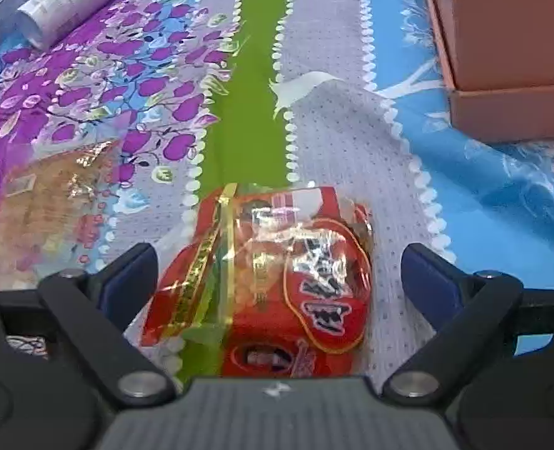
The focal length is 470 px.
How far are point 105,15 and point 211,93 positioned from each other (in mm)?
246

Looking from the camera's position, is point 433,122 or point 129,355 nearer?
point 129,355

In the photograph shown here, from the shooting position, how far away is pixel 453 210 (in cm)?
18.3

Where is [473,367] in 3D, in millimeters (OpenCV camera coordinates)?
(31, 24, 67)

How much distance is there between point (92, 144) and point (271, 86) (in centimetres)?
11.8

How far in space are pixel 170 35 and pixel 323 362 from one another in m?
0.333

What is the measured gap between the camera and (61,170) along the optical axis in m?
0.260

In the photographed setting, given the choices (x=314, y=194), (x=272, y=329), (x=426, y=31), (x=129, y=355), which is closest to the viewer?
(x=129, y=355)

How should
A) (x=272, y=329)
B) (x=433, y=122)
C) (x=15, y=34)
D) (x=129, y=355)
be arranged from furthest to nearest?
(x=15, y=34) → (x=433, y=122) → (x=272, y=329) → (x=129, y=355)

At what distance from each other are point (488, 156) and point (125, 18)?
376 mm

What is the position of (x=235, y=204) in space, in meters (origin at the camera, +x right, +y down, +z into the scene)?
(-0.014, -0.007, 0.151)

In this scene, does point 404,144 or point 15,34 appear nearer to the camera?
point 404,144

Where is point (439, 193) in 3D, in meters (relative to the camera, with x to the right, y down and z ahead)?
(0.069, -0.012, 0.190)

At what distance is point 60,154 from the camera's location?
0.898ft

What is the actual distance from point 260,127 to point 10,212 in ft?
0.529

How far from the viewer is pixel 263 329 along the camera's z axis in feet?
0.411

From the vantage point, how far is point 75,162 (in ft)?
0.857

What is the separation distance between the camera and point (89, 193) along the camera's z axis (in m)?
0.243

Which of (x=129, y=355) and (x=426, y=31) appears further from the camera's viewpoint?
(x=426, y=31)

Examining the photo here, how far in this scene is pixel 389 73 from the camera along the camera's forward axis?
0.826ft

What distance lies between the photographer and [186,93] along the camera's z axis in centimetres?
28.7

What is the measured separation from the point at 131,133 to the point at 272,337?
0.192 metres

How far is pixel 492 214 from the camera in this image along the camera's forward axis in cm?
17.5
